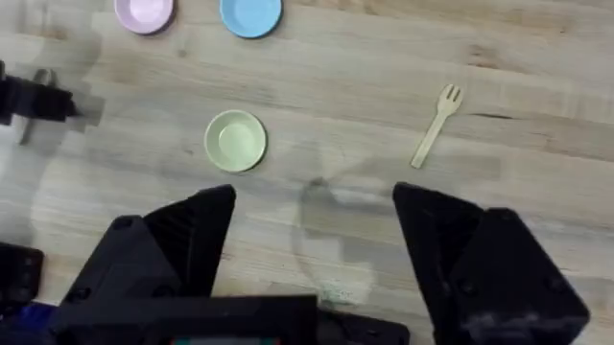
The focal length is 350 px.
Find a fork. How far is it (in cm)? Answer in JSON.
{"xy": [436, 126], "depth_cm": 43.4}
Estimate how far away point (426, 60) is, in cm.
43.9
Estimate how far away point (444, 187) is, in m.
0.436
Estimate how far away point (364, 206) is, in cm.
44.4
